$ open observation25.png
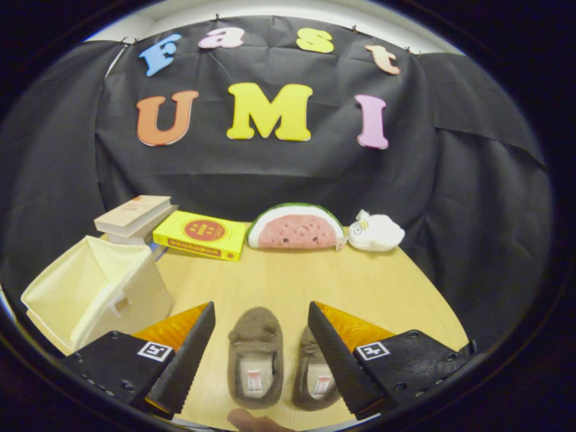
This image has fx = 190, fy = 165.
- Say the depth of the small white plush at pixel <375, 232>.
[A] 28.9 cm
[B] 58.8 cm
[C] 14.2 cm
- B
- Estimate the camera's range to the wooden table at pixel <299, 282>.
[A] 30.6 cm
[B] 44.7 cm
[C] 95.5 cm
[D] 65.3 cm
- B
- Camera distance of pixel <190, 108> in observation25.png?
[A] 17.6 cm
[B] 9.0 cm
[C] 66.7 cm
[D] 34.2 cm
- C
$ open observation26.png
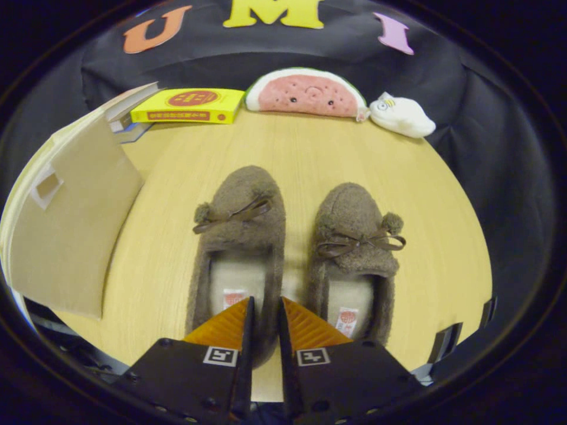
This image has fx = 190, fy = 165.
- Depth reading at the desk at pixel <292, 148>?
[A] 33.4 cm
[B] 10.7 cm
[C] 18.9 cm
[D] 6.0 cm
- A
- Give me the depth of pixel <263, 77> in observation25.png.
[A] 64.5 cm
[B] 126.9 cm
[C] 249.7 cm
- A
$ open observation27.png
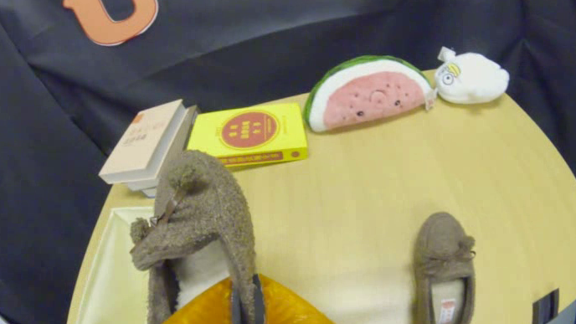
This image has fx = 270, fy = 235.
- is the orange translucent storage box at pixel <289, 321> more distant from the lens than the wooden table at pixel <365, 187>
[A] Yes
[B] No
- B
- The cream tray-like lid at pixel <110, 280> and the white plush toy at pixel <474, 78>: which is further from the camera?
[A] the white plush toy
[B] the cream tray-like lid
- A
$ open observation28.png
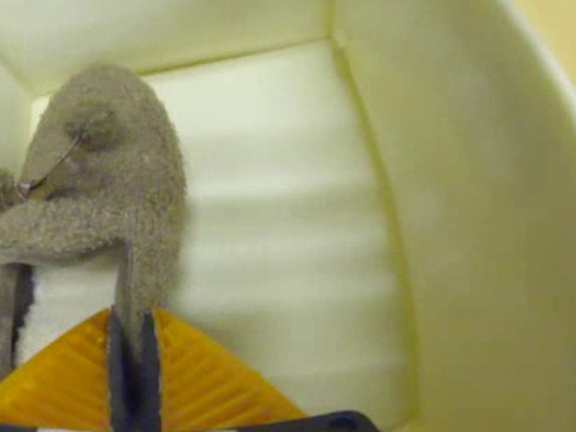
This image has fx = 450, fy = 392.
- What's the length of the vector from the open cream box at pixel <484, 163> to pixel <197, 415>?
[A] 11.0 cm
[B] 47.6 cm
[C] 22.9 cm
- A
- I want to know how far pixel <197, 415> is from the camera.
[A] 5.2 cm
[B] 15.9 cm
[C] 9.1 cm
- C
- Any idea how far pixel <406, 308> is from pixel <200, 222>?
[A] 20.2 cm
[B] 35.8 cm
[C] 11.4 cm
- C
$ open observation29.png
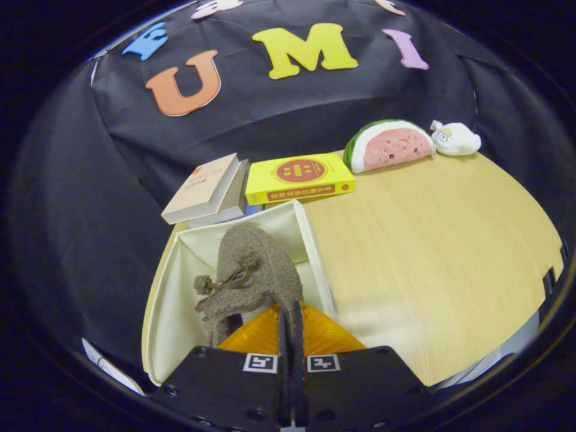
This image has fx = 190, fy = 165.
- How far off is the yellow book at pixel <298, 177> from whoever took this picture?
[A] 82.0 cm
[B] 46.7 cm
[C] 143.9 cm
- B
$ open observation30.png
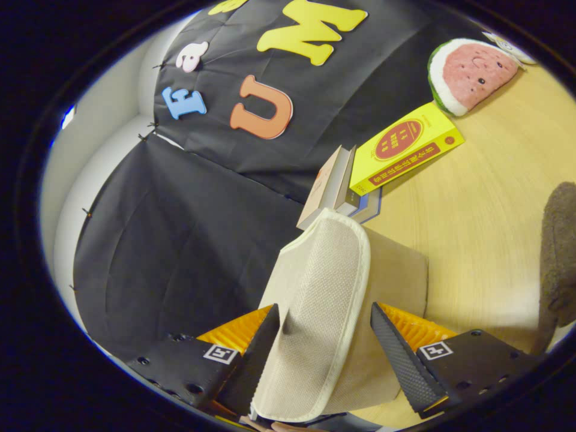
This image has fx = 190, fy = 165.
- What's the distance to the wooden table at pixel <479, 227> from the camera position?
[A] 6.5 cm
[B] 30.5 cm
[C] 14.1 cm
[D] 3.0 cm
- C
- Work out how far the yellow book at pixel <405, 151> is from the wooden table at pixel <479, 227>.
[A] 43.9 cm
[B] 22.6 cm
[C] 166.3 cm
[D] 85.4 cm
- B
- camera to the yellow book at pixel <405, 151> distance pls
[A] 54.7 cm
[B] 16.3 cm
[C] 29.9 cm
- C
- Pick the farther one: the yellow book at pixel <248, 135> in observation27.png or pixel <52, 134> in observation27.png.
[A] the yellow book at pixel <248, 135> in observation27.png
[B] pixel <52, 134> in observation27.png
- B
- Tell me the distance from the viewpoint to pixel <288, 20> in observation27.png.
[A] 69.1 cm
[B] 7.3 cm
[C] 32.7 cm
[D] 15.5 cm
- A
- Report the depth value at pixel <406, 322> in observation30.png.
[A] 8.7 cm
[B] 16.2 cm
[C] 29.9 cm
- A
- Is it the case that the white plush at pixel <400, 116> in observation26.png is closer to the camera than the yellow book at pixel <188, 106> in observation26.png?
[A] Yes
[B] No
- B
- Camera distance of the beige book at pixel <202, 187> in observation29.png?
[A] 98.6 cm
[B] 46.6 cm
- B
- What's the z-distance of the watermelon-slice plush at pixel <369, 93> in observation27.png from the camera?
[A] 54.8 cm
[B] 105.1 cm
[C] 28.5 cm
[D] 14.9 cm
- A
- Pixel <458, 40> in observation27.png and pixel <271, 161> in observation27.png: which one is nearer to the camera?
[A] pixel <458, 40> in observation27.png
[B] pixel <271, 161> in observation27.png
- B
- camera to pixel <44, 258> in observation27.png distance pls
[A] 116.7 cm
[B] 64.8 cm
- B
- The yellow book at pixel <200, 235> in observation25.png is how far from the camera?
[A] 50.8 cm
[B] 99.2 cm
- A
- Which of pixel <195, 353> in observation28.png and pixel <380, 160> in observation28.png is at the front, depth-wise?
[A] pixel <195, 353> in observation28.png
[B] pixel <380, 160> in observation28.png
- A
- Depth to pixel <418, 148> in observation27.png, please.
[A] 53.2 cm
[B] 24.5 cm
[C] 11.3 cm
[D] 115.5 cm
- A
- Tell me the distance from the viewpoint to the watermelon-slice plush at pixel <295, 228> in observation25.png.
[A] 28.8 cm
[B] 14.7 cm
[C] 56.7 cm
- C
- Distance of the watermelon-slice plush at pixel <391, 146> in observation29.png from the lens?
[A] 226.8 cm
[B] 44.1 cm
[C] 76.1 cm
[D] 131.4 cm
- B
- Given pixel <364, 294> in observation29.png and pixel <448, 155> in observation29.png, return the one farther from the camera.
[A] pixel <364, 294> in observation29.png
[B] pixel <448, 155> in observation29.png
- B
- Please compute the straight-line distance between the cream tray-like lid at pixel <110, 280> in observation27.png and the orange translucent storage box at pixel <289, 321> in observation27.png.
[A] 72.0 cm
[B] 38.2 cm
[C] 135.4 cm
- B
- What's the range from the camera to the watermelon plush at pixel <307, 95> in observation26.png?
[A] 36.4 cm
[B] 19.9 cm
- A
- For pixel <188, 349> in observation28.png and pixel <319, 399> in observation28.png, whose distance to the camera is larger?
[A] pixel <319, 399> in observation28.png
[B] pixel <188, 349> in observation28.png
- A
